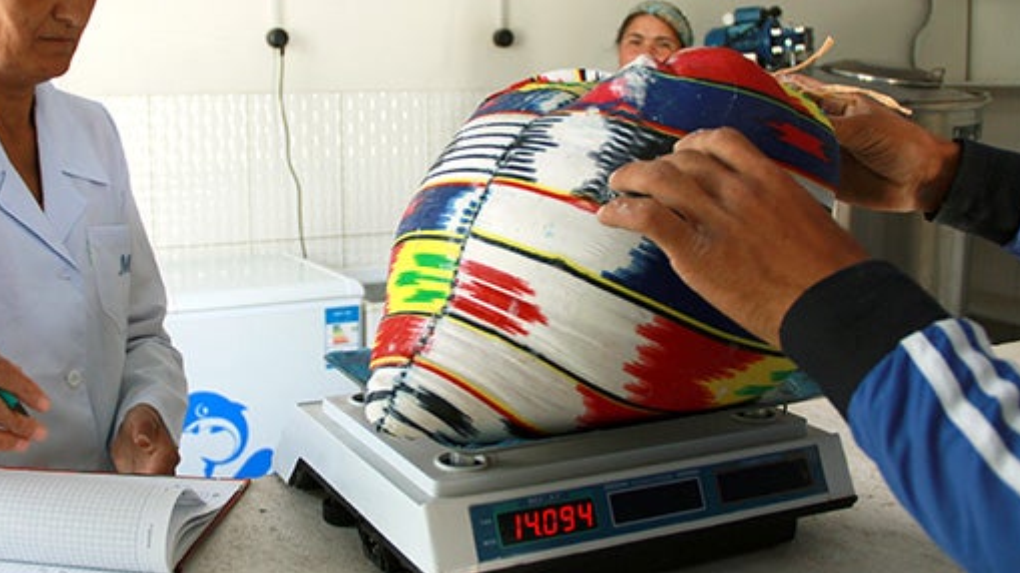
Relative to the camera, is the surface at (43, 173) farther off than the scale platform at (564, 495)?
Yes.
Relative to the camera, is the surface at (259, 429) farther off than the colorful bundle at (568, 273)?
Yes.
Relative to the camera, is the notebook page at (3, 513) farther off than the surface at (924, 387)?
Yes.
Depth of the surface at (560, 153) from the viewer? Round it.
90cm.
